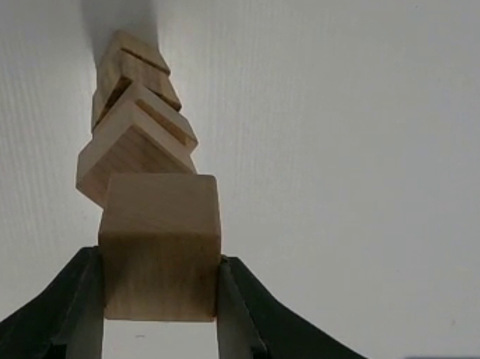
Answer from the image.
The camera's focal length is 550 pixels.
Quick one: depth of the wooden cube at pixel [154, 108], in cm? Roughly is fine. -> approx. 21cm
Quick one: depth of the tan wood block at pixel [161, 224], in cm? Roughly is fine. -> approx. 14cm
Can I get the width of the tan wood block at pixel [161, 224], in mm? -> approx. 30mm
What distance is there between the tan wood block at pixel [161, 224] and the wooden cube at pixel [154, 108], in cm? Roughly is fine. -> approx. 8cm
